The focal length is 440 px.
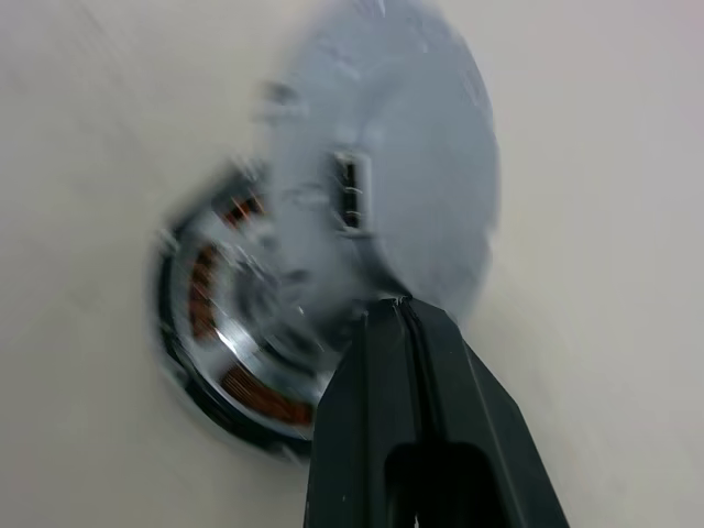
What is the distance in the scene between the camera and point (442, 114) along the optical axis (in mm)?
96

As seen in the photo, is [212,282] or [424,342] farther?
[212,282]

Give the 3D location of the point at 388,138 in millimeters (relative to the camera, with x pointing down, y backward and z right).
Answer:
(-26, -90, 8)

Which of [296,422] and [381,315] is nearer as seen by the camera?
[381,315]

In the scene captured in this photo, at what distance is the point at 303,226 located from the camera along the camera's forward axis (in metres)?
0.086

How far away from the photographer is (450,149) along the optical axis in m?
0.097

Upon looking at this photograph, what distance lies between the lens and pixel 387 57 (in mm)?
91

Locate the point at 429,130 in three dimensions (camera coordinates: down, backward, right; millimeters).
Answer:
(-29, -94, 18)

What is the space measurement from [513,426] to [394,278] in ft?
0.124

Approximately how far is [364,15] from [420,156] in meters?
0.031

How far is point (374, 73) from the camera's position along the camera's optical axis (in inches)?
3.52

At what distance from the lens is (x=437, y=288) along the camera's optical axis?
95 millimetres

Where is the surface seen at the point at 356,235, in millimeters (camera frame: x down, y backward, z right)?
(-6, -88, 2)

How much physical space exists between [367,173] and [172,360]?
3.18 inches

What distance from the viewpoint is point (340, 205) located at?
0.287ft

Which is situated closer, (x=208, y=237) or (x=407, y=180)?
(x=407, y=180)

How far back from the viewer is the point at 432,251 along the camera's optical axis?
9.4cm

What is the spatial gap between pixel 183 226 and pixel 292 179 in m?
0.072

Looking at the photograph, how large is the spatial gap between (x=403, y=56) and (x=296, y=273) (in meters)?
0.051

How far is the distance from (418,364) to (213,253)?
7.6cm

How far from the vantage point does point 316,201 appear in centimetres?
8.6
